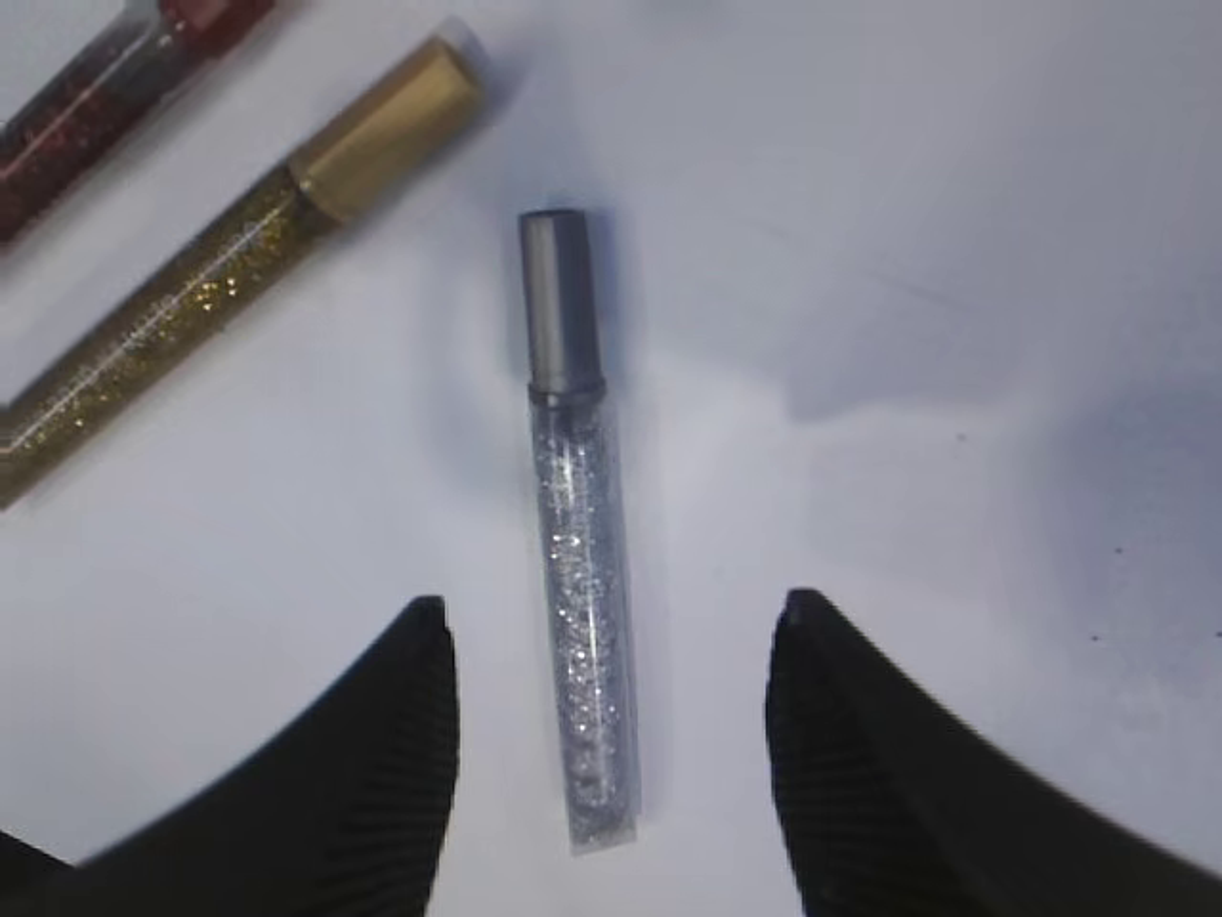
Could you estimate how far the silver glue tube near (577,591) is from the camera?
About 17.2 cm
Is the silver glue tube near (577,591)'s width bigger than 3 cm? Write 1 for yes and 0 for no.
0
